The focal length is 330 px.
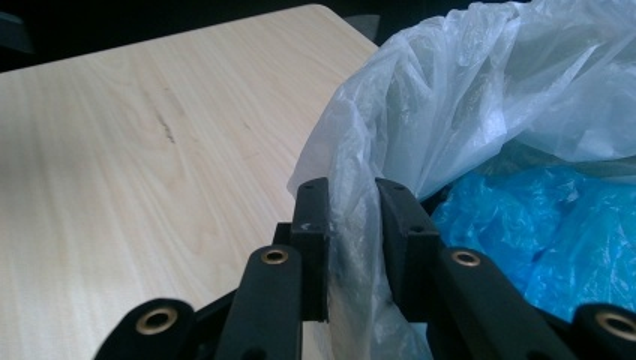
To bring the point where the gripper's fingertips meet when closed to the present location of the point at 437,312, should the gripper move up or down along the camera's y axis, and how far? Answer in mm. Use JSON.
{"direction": "down", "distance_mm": 22}

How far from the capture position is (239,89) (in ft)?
1.392

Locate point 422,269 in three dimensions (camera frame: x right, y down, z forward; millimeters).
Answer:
(24, 20, 73)

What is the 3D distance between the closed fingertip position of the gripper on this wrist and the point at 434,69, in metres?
0.083

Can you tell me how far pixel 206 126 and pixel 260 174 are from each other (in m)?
0.096

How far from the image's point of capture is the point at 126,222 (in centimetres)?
29.8

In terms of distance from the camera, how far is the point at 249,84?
432 millimetres

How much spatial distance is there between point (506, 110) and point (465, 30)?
5.0 cm

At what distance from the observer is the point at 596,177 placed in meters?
0.199

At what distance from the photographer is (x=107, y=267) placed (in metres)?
0.271

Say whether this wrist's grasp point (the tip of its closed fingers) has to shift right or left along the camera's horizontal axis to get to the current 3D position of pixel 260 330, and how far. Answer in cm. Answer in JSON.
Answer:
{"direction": "left", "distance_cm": 1.8}

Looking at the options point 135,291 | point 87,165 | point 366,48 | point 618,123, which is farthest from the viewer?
point 366,48

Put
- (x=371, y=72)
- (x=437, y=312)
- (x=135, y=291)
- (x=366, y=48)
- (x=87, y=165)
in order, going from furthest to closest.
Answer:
(x=366, y=48) → (x=87, y=165) → (x=135, y=291) → (x=371, y=72) → (x=437, y=312)

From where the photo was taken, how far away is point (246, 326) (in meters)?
0.051

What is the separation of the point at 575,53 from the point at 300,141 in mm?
259

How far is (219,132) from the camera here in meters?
0.375

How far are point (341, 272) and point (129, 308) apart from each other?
0.241 metres

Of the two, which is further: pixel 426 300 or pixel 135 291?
pixel 135 291

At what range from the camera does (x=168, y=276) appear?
27.1cm

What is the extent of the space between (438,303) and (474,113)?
13.6 centimetres

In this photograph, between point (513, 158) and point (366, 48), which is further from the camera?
point (366, 48)

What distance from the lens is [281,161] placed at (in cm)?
35.8

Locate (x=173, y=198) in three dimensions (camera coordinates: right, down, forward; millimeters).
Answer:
(-141, 18, 317)

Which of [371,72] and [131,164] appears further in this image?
[131,164]

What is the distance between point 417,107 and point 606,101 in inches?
4.71

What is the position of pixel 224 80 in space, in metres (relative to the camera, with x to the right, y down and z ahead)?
(-0.124, -0.133, 0.433)

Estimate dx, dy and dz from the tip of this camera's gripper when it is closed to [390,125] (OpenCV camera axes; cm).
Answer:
(2.5, -3.2, 3.9)
